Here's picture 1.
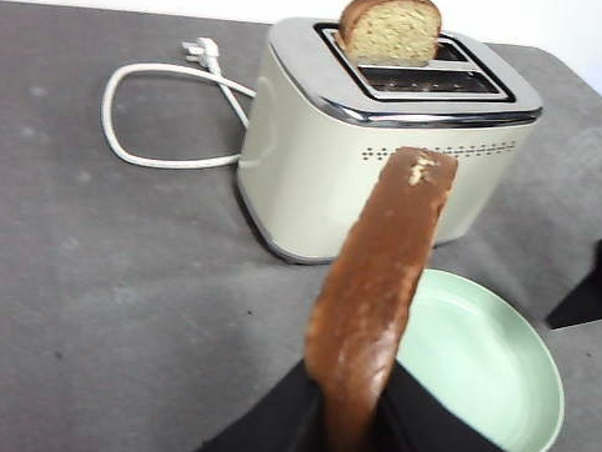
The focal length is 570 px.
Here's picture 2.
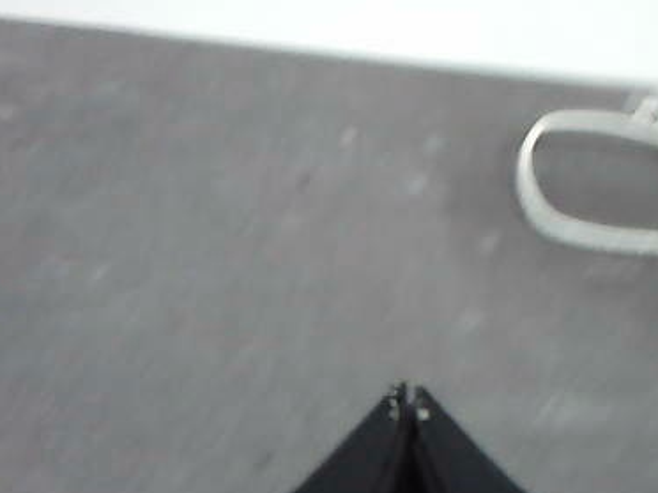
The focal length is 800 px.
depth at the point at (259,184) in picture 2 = 528 mm
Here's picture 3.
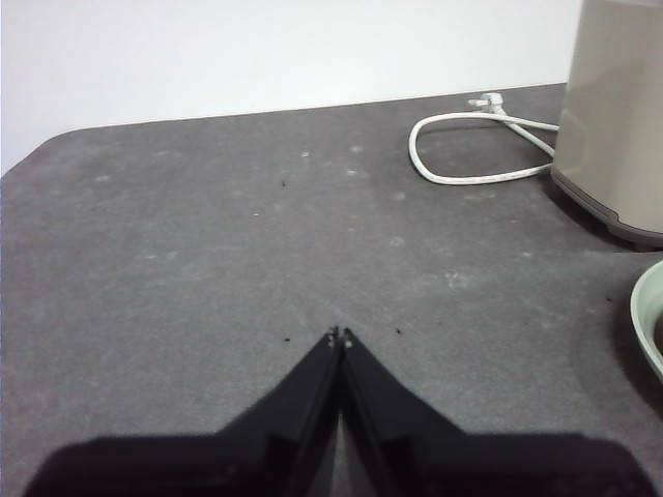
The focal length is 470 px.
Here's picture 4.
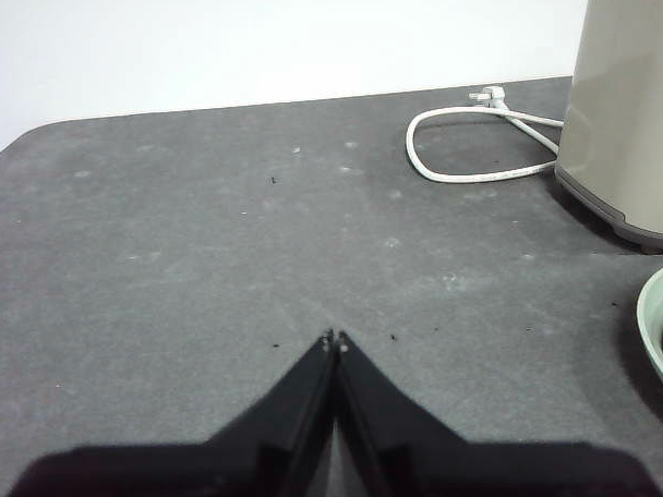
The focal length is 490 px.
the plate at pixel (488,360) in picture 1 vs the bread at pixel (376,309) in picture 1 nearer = the bread
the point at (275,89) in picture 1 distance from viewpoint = 472 mm
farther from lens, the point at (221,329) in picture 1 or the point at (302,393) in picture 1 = the point at (221,329) in picture 1
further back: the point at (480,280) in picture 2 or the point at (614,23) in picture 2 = the point at (614,23) in picture 2
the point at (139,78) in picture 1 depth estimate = 698 mm
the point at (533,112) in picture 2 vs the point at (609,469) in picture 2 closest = the point at (609,469) in picture 2
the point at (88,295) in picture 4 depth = 363 mm
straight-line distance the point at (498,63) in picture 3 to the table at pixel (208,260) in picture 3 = 598 mm
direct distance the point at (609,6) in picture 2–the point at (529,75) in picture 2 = 97 mm
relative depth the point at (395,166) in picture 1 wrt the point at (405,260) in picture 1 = 20 mm
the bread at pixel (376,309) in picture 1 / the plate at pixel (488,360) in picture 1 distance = 451 mm
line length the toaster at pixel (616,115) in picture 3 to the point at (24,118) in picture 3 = 766 mm
